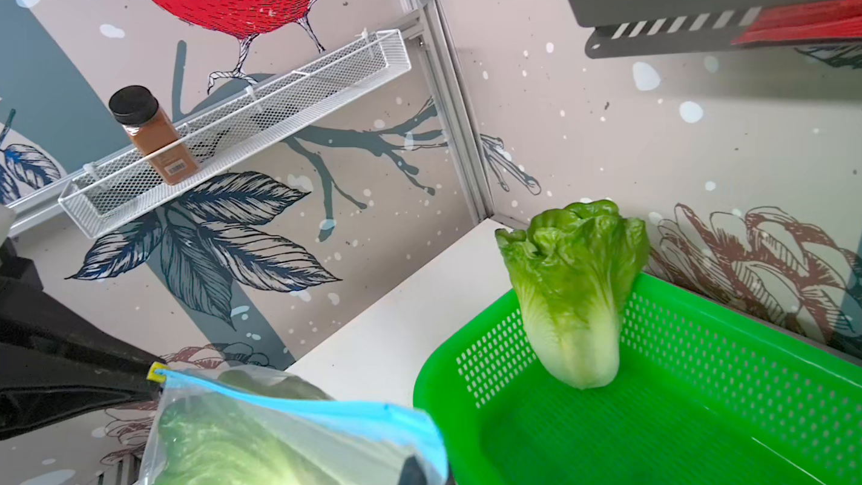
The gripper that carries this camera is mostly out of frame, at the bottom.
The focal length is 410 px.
Prompt: I need to center on the green basket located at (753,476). Shift left or right?
Response: right

Prompt: To have my jaws aim straight at the green basket, which way in my camera view: up or down?
Response: down

Prompt: How far off is the green basket from whoever took this picture? (Unit: millimeters) Roughly is fine.
Response: 340

